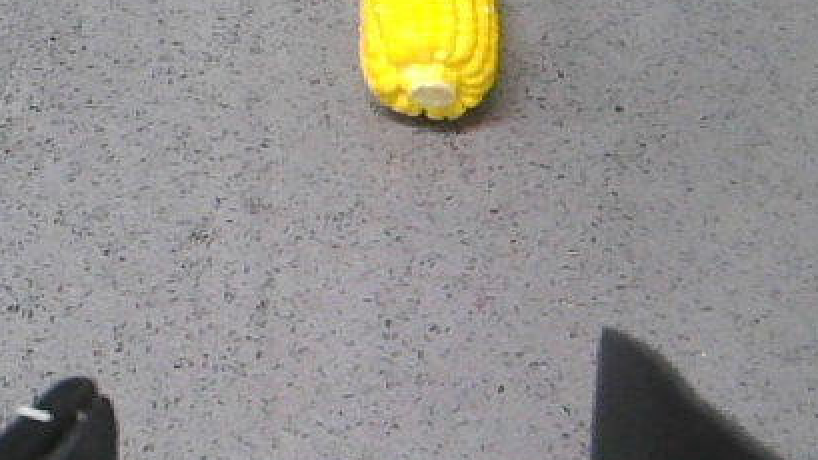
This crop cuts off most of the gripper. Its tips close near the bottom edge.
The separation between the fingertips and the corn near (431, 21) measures 10 inches.
